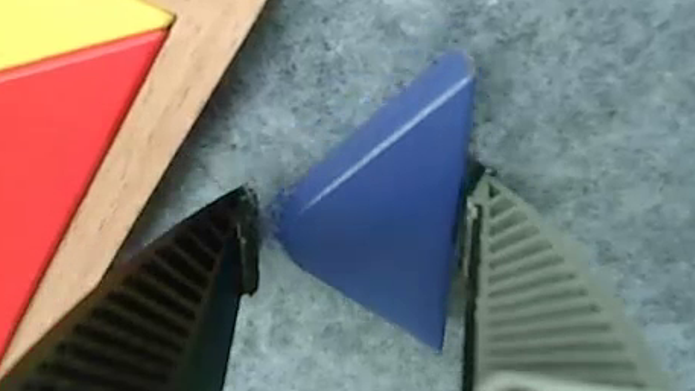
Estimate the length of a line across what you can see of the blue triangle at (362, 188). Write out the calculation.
True size ≈ 2.7 cm
Endpoints: (299, 180), (458, 202)
Size in the image = √((458 − 299)² + (202 − 180)²) = 161 px
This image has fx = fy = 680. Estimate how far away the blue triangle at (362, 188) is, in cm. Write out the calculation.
Depth = focal length × true size / size in the image = 680 × 2.7 / 161 = 11.4 cm
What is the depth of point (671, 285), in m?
0.139
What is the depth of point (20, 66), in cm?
9.8
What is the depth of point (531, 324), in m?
0.087
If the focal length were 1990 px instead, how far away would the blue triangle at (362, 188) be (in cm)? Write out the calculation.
Depth = focal length × true size / size in the image = 1990 × 2.7 / 161 = 33.4 cm
